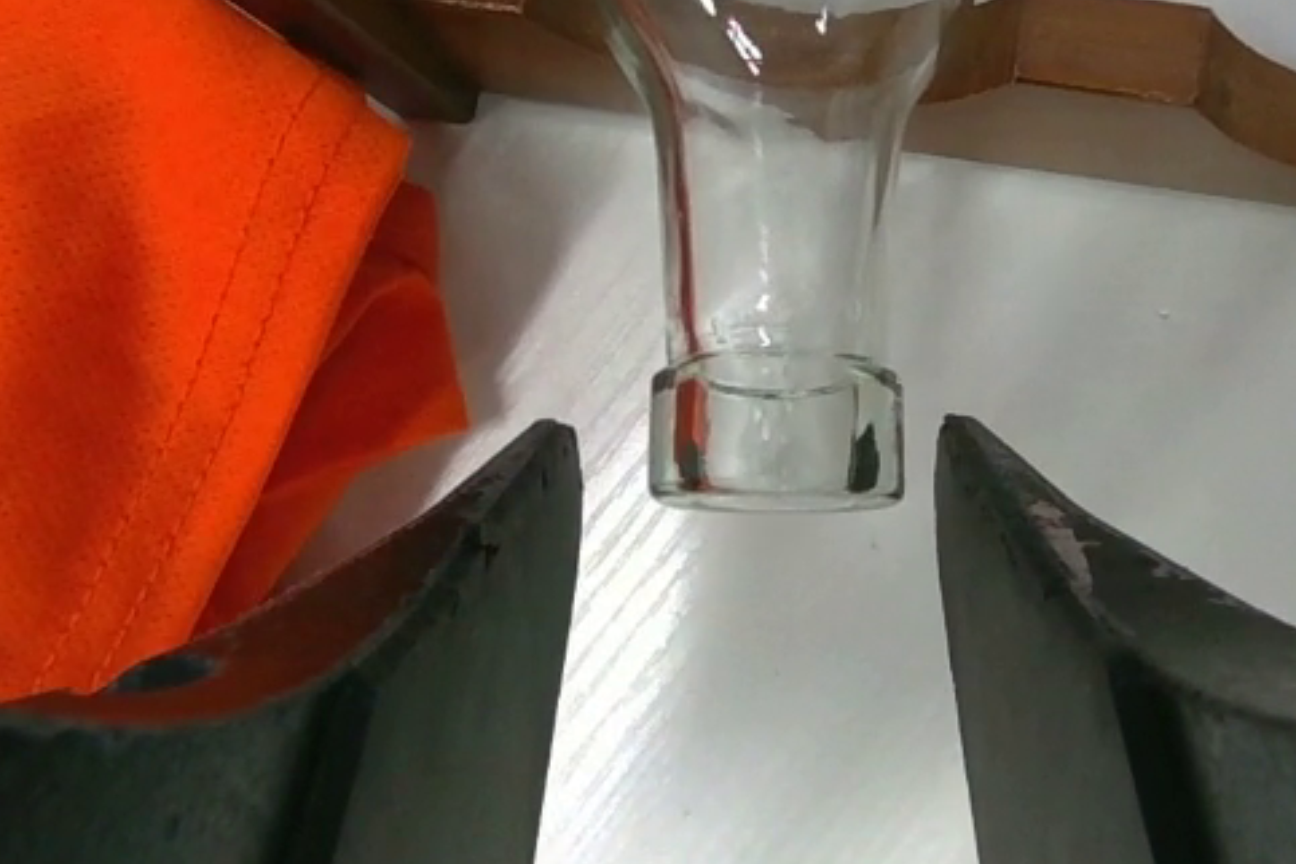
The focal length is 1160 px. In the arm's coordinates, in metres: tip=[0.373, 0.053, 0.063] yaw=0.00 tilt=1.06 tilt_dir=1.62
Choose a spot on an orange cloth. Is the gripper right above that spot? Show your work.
Orange cloth: pixel (28, 352)
Where the gripper would land: (754, 448)
Offset right in the picture ≈ -0.089 m
Offset up in the picture ≈ 0.012 m
Picture right, in the arm's axes = (cos(yaw), sin(yaw)) = (cos(0.00), sin(0.00)) = (1.000, 0.000)
Picture up, in the arm's axes = (-sin(yaw), cos(yaw)) = (0.000, 1.000)
Move = offset right × picture right + offset up × picture up = -0.089 × (1.000, 0.000) + 0.012 × (0.000, 1.000) = (-0.089, 0.012) m
Goal = tip + move = (0.373, 0.053) + (-0.089, 0.012) = (0.284, 0.065) m
Length of the move = √((-0.089)² + 0.012²) = 0.090 m
Lined up (within 0.02 m)? 0.090 ≥ 0.02, so no
